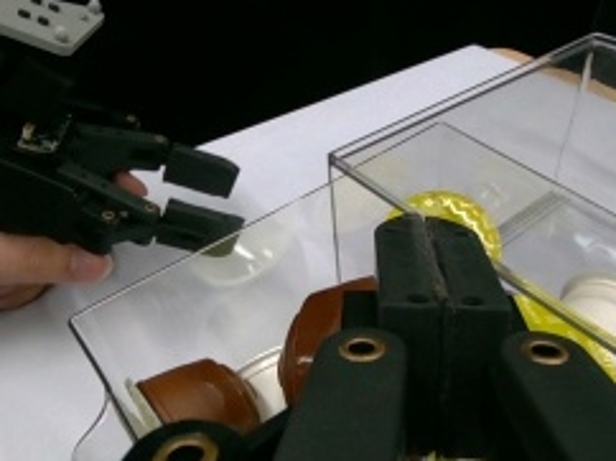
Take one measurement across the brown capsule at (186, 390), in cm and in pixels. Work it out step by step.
Physical size ≈ 3.7 cm
Endpoints: (138, 384), (252, 399)
Size in pixels = √((252 - 138)² + (399 - 384)²) = 115 px
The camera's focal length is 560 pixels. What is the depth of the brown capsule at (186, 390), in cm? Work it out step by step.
Distance from the camera = focal length × physical size / size in pixels = 560 × 3.7 / 115 = 18.0 cm
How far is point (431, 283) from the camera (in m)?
0.089
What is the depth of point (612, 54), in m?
0.298
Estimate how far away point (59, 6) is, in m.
0.241
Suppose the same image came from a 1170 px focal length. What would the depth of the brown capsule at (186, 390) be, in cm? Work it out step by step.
Distance from the camera = focal length × physical size / size in pixels = 1170 × 3.7 / 115 = 37.6 cm
